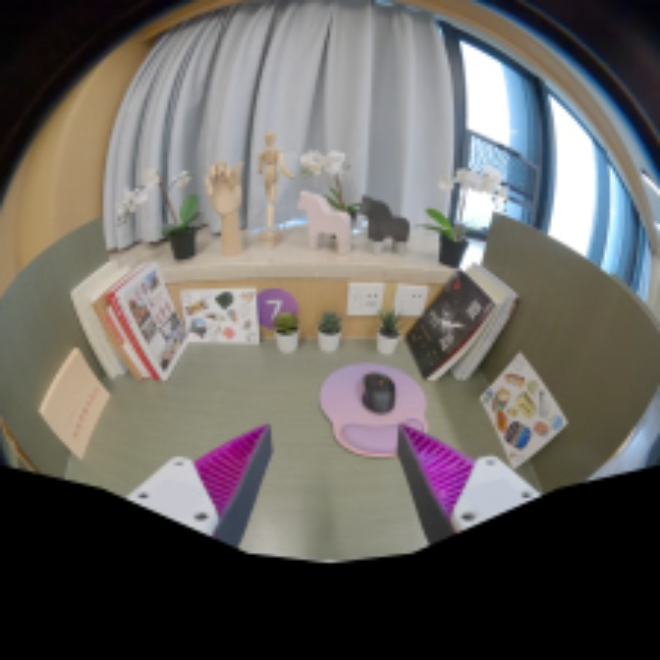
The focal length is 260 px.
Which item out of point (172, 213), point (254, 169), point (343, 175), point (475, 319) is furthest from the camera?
point (343, 175)

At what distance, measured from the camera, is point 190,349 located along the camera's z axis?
0.625 m

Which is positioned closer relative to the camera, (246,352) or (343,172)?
(246,352)

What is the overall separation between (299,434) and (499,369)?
48.5 cm

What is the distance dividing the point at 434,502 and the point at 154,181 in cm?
69.6

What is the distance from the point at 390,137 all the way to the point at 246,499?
1033mm

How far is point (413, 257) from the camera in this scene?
2.179ft

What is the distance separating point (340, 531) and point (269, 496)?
12.7cm

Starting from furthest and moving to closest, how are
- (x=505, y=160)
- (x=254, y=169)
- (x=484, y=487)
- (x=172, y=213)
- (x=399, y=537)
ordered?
(x=505, y=160)
(x=254, y=169)
(x=172, y=213)
(x=399, y=537)
(x=484, y=487)

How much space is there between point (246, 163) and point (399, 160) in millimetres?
543

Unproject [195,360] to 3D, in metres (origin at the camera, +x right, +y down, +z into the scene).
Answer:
(-0.342, 0.081, 0.590)

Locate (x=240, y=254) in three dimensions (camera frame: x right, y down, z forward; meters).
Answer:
(-0.231, -0.190, 0.613)

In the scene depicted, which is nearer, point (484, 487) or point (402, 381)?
point (484, 487)

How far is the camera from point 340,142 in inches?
28.93

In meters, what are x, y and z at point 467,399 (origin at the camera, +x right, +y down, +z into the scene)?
(0.319, 0.164, 0.527)

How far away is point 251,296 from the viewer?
60.6cm

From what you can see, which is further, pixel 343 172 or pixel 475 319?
pixel 343 172

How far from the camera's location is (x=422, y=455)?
11.4 cm

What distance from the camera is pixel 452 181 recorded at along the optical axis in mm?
530

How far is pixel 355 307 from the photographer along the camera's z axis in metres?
0.643

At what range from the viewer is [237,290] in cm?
59.6

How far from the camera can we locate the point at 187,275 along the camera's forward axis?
1.847ft

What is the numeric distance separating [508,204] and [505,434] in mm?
1257
